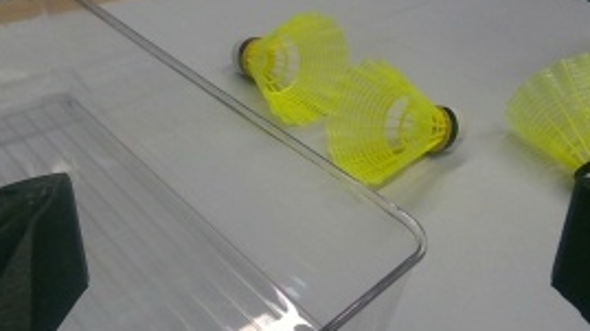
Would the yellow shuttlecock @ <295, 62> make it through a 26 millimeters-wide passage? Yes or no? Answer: No
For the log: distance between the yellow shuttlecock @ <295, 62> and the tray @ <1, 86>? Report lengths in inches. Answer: 6.8
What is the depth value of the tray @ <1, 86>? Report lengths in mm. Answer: 276
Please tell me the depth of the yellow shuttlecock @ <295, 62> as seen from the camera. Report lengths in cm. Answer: 28.4
